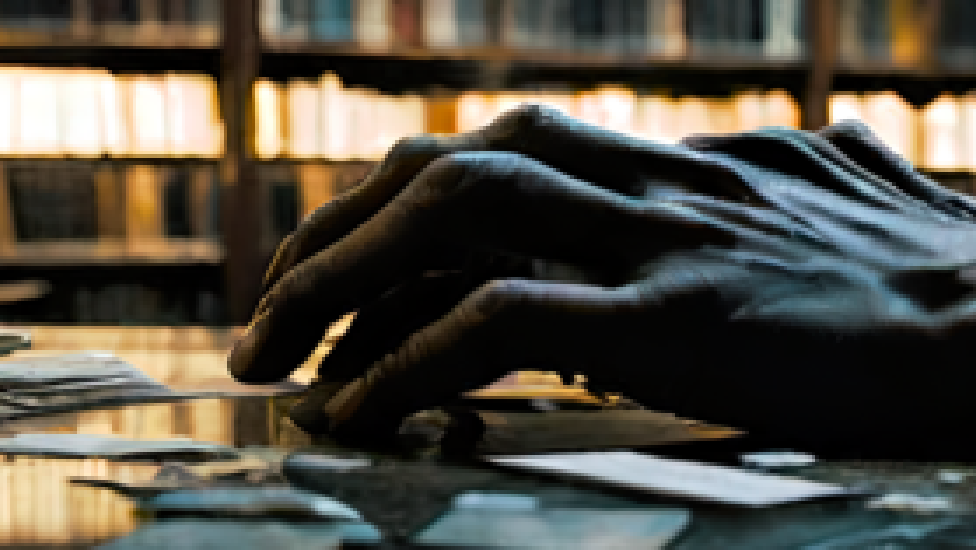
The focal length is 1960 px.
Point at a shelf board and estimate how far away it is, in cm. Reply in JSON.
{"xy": [529, 57], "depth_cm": 304.7}
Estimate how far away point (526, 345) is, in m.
0.851
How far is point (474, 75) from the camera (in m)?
3.116
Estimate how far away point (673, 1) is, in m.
3.140
